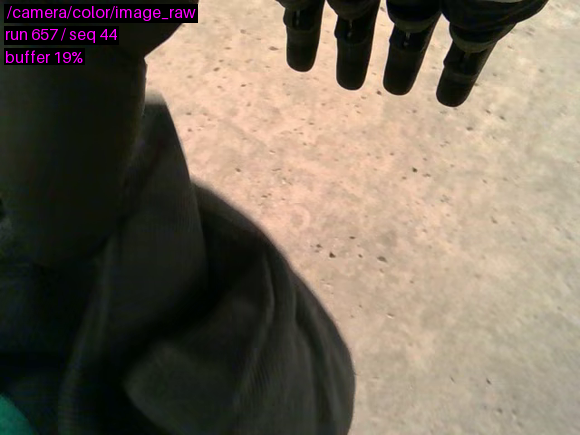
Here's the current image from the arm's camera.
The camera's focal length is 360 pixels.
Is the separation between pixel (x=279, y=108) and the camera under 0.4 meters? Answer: No
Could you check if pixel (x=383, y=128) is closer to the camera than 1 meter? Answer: Yes
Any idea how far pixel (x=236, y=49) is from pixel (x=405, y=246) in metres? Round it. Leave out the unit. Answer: 0.41
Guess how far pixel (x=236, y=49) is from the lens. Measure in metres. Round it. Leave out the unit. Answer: 0.57
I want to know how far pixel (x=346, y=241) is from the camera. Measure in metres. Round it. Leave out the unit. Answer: 0.53
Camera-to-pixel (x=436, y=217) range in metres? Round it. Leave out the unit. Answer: 0.53
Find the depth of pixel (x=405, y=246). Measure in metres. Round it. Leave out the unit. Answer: 0.53
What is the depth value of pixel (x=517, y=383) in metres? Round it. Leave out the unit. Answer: 0.50
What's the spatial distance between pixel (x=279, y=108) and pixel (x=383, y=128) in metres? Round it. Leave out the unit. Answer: 0.16
